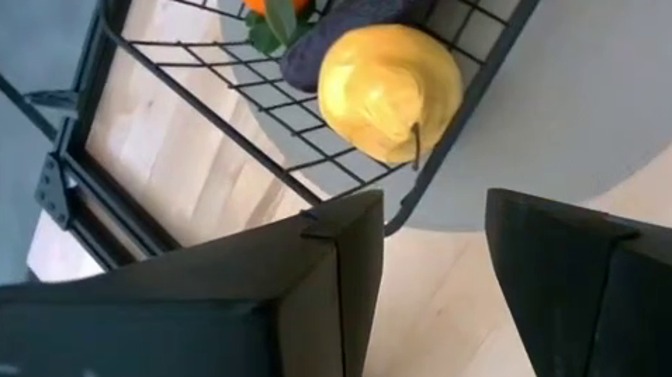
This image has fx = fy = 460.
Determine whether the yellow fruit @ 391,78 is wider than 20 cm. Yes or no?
No
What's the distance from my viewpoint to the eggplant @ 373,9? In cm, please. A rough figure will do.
26
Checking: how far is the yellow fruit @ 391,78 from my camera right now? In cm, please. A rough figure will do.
21
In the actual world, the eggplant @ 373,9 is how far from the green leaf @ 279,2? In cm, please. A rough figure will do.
6
